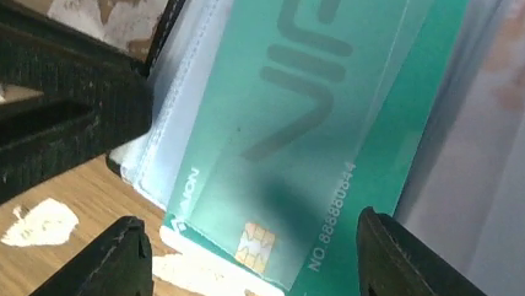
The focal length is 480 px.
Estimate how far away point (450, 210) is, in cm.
10.2
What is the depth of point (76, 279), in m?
0.07
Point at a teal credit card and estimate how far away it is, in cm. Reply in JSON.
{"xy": [339, 39], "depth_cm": 11.2}
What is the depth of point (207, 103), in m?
0.13
